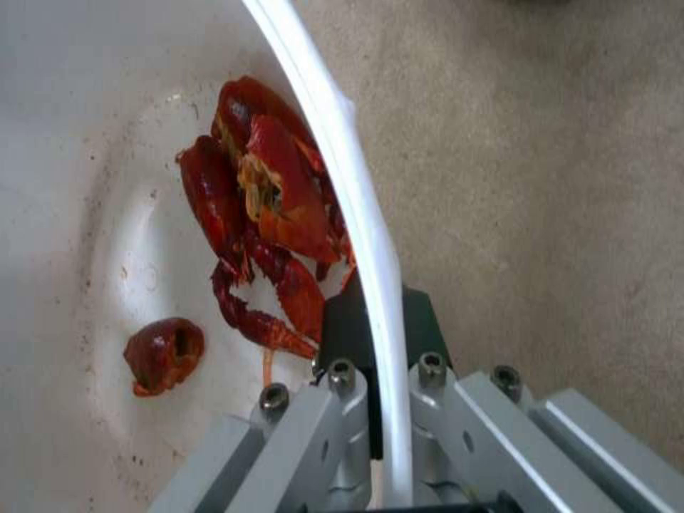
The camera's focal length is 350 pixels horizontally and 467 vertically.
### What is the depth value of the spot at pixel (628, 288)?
574 mm

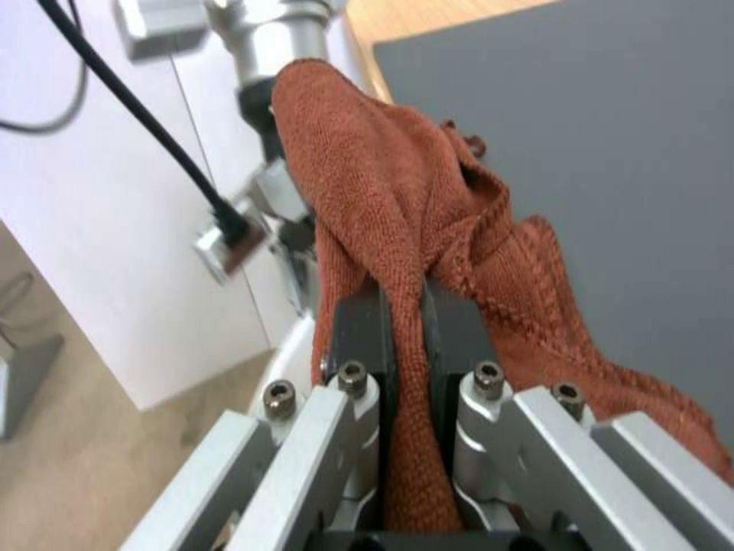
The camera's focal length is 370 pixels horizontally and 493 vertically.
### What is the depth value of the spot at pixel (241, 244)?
229 mm

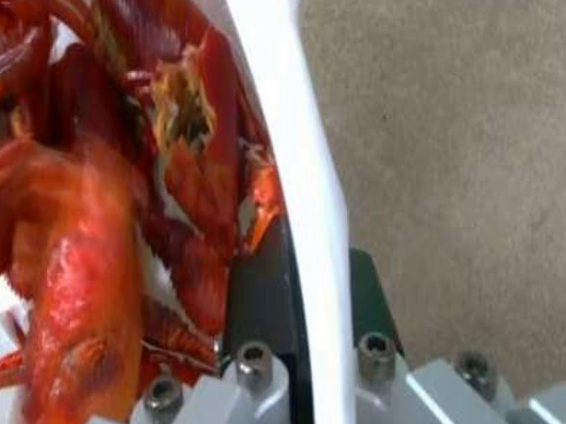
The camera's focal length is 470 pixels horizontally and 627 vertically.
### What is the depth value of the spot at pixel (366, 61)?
718 mm

